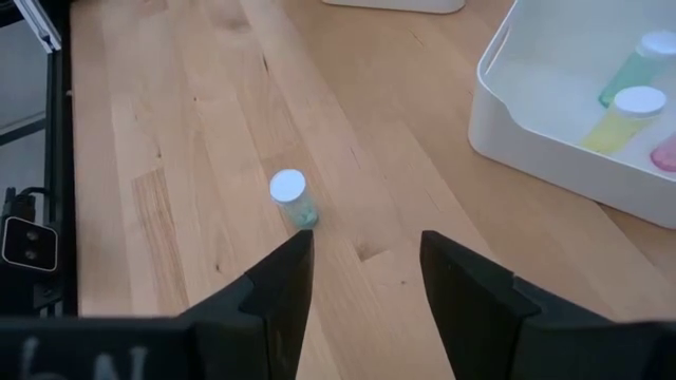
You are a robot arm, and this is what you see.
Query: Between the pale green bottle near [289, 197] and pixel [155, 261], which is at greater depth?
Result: pixel [155, 261]
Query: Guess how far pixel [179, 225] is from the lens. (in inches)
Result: 12.3 in
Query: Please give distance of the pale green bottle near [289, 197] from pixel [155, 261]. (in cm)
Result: 15.1 cm
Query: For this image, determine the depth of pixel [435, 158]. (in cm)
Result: 30.8 cm
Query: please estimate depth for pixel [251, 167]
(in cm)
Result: 33.1 cm
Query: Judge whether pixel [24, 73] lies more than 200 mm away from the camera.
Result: yes
